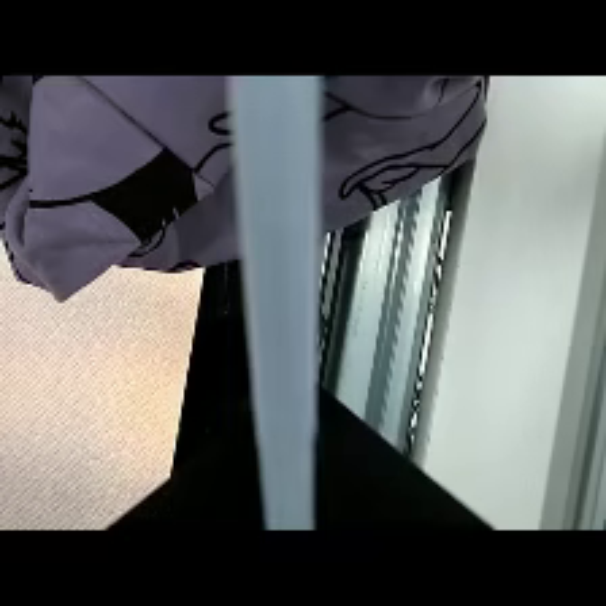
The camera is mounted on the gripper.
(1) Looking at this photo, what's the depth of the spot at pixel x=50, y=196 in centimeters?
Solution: 21.1
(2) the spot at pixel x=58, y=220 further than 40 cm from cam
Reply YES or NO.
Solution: NO.
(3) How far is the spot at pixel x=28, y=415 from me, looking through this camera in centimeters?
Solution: 27.4
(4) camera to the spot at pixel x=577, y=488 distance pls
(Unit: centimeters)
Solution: 29.6
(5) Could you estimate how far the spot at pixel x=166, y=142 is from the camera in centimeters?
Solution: 20.6
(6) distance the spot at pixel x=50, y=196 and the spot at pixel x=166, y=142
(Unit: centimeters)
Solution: 4.2
